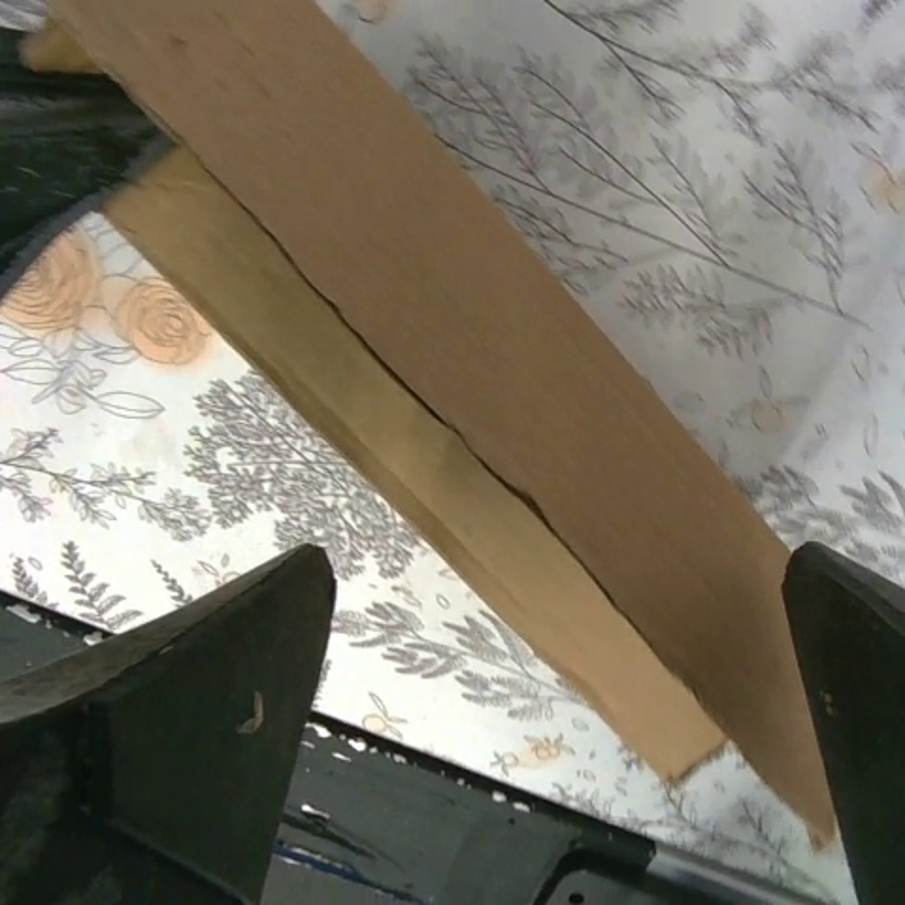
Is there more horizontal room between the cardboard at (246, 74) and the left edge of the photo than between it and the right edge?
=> No
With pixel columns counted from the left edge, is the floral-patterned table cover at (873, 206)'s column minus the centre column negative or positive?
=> Positive
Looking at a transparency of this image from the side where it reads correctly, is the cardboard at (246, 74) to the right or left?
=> Left
